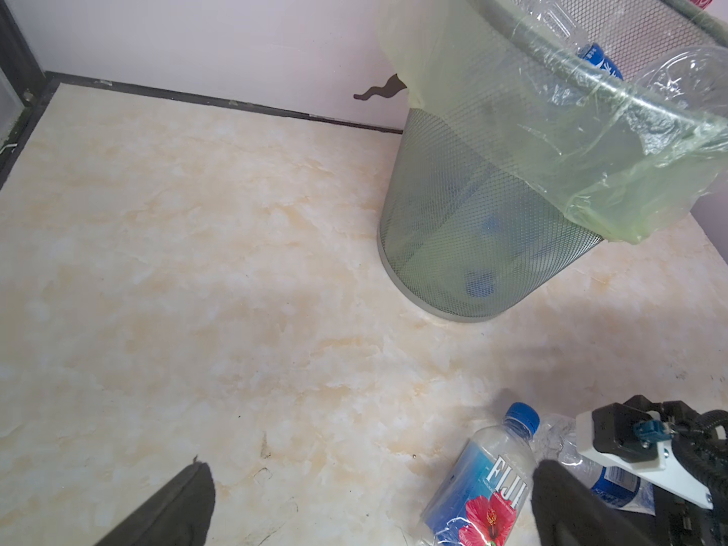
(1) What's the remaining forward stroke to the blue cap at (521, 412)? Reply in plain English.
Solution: Along where the gripper points, the separation between its tips and the blue cap at (521, 412) is 19.2 cm.
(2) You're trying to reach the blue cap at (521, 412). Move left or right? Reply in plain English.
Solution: Measured against the claw, the blue cap at (521, 412) lies right.
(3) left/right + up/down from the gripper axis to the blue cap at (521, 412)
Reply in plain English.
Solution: The alignment correction needed for the blue cap at (521, 412) in the gripper frame is 15.6 cm to the right and 17.1 cm down.
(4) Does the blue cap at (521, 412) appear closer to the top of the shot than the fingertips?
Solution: Yes.
